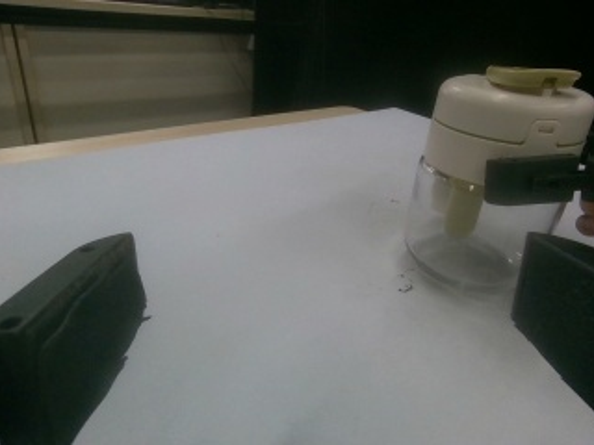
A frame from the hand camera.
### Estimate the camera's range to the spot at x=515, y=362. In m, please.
0.215 m

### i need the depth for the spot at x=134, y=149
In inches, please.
15.6 in

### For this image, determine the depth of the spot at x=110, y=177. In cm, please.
33.8 cm

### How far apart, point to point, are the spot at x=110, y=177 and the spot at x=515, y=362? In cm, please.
32.1 cm

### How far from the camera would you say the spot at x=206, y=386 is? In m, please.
0.177 m

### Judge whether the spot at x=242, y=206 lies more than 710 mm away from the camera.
No

